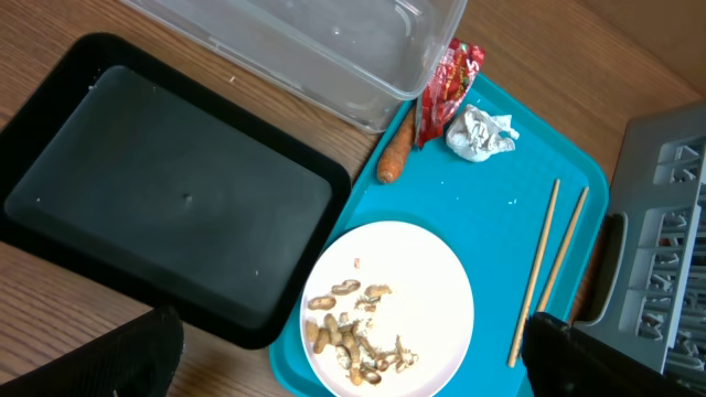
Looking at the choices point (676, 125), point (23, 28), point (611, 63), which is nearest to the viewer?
point (23, 28)

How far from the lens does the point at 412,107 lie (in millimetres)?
404

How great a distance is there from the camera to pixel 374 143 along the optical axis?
40.5 cm

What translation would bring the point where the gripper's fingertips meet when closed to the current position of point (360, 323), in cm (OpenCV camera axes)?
(0.7, 9.1, 26.4)

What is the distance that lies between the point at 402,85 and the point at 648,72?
0.435 m

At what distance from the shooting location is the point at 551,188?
0.461m

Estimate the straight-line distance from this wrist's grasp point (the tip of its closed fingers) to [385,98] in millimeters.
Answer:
264

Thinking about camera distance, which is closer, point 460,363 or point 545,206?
point 460,363

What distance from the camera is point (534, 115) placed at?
0.452 metres

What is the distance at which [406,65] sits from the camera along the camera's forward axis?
16.34 inches

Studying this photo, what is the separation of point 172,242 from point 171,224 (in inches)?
0.65

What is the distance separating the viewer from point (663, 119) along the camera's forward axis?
0.475 metres

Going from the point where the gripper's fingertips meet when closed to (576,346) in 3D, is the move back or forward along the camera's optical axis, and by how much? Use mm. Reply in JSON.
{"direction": "back", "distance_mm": 21}

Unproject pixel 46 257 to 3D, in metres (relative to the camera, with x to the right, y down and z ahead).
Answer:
(-0.261, 0.049, 0.301)

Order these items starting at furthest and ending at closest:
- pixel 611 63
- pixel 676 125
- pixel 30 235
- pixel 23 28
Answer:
pixel 611 63 → pixel 676 125 → pixel 23 28 → pixel 30 235

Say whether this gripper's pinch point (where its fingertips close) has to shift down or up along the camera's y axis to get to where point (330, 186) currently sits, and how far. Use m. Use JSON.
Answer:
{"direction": "up", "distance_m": 0.047}

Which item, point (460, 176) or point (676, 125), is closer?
point (460, 176)

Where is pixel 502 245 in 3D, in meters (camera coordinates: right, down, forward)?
(0.178, 0.055, 0.429)

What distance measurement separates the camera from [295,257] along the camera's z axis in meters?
0.361

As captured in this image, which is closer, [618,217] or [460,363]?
[460,363]

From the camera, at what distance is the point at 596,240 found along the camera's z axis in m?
0.473

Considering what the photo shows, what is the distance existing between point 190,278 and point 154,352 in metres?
0.274

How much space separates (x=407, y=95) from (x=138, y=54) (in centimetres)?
24.7

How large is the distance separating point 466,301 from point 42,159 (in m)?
0.427

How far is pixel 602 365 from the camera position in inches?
2.63

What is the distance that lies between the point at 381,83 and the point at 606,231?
0.387m

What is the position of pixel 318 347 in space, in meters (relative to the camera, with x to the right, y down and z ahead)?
(-0.035, 0.144, 0.347)
